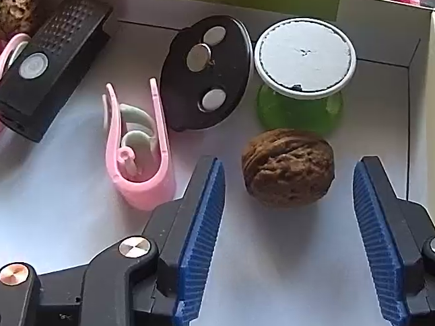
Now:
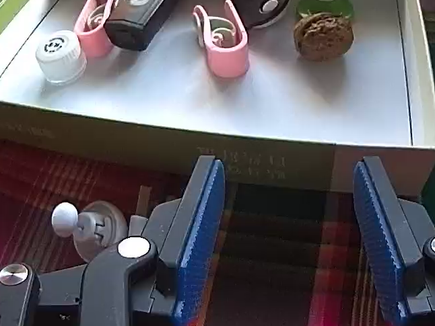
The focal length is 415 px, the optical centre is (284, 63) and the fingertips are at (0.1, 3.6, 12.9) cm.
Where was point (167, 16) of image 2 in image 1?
[74, 86]
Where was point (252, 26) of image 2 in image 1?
[184, 129]
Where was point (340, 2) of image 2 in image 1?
[322, 102]
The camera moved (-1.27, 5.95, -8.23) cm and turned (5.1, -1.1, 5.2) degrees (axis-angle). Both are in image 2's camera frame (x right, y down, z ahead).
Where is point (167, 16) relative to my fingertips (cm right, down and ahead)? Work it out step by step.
Match in image 1: (74, 86)
Lens distortion: significant, but it mostly cancels in the depth
Without the rotation = (74, 86) rotated by (-5.1, 1.1, -5.2) degrees = (86, 142)
Shift in y = 142 − 16 = 126 px
Pixels from centre = 142 − 63 = 79 px
Depth = (focal length × move down − pixels from centre × move ahead) / shift = (415 × 5.95 − 79 × (-8.23)) / 126 = (2469.25 − (-650.17)) / 126 = 3119.42 / 126 = 24.8 cm
Right of the camera ≈ -7.3 cm
Down from the camera ≈ -2.9 cm
From the fingertips = (right, down, depth) − fingertips = (-7.3, -2.9, 24.8) − (0.1, 3.6, 12.9) = (-7.4, -6.5, 11.9) cm
Would closing now pinch that exact spot? no
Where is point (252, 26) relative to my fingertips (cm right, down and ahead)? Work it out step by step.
Match in image 1: (184, 129)
Lens distortion: small
Without the rotation = (184, 129) rotated by (-5.1, 1.1, -5.2) degrees = (199, 176)
Shift in y = 176 − 26 = 150 px
Pixels from centre = 176 − 63 = 113 px
Depth = (focal length × move down − pixels from centre × move ahead) / shift = (415 × 5.95 − 113 × (-8.23)) / 150 = (2469.25 − (-929.99)) / 150 = 3399.24 / 150 = 22.7 cm
Right of the camera = (x − centre x) × depth / focal length = (252 − 284) × 22.7 / 415 = -1.8 cm
Down from the camera = (y − centre y) × depth / focal length = (26 − 63) × 22.7 / 415 = -2.0 cm
From the fingertips = (right, down, depth) − fingertips = (-1.8, -2.0, 22.7) − (0.1, 3.6, 12.9) = (-1.9, -5.6, 9.8) cm
Would closing now pinch that exact spot? no
